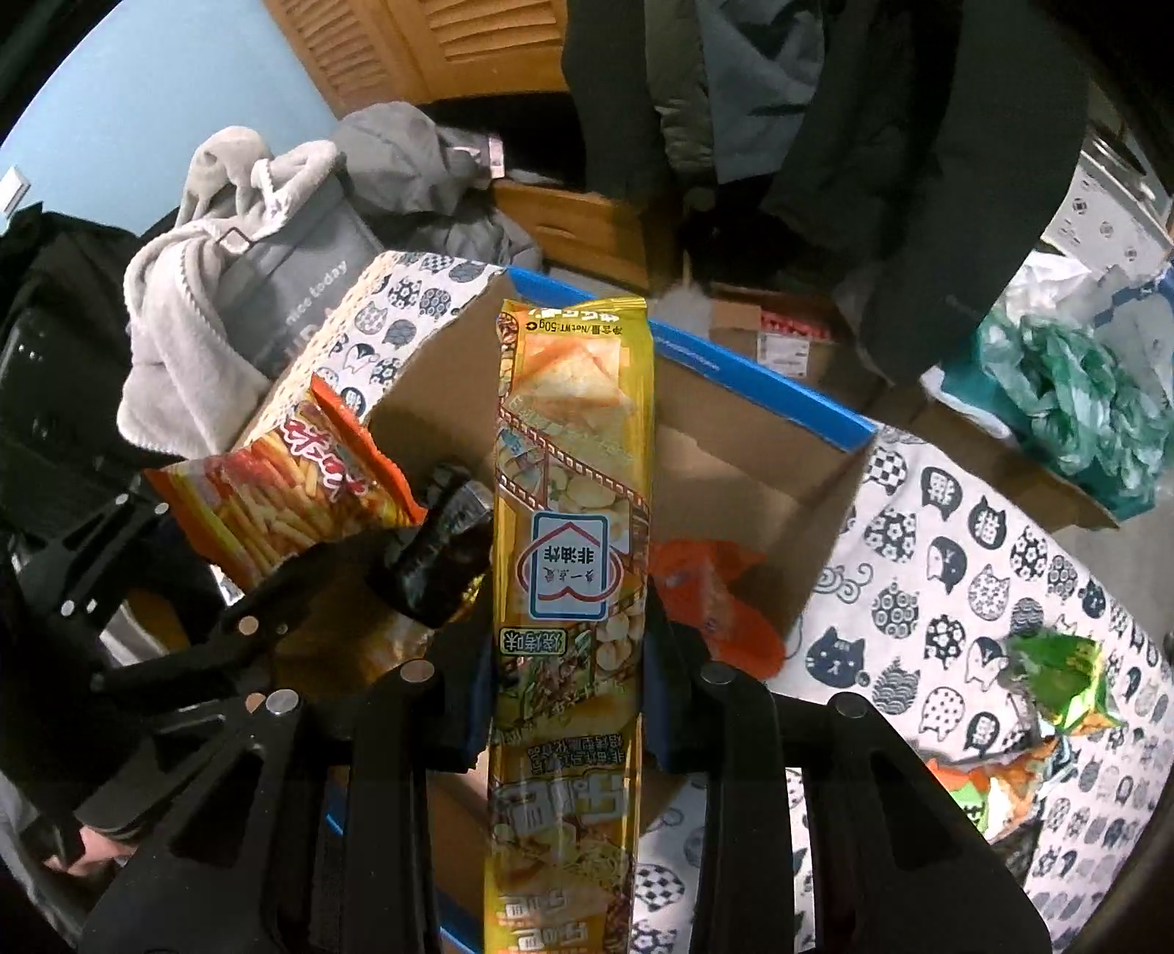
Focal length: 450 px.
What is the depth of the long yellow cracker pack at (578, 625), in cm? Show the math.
Real size ~ 3.2 cm
Edge pixels: (495, 624), (643, 627)
Size in the image = sqrt((643 - 495)**2 + (627 - 624)**2) = 148 px
Distance = focal length * real size / size in the image = 450 * 3.2 / 148 = 9.7 cm
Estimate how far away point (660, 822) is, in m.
0.21
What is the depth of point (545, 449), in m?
0.10
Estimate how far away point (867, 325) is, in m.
0.33
